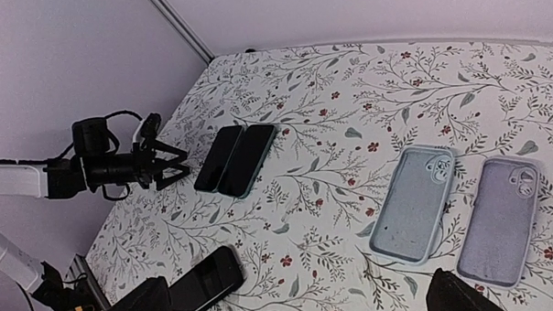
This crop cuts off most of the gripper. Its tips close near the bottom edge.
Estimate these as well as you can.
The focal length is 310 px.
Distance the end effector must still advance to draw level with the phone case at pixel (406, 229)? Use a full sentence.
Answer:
The approach depth from the fingertips to the phone case at pixel (406, 229) is about 19.9cm.
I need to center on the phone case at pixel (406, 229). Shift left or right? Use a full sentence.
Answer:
From the hand's current position, the phone case at pixel (406, 229) is to the right.
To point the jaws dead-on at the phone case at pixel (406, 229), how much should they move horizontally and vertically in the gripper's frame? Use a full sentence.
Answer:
The in-plane displacement from the gripper axis to the phone case at pixel (406, 229) amounts to 13.0cm to the right and 15.2cm down.
